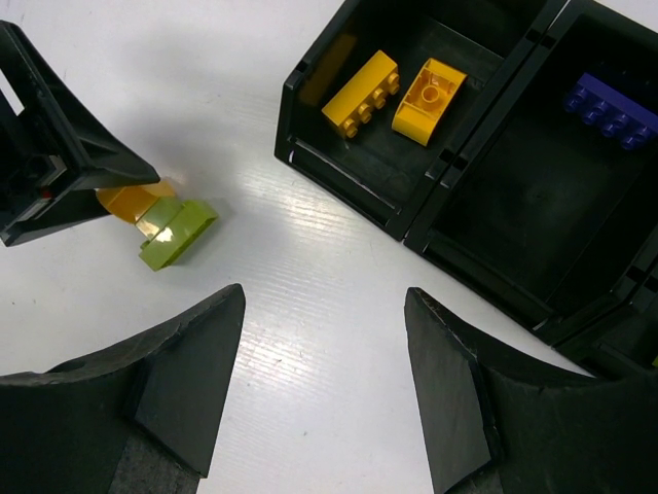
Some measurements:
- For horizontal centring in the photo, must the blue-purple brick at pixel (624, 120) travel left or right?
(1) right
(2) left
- (2)
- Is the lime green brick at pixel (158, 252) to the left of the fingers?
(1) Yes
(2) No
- (1)
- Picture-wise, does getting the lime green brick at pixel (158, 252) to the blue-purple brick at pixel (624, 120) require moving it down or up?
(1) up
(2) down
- (1)
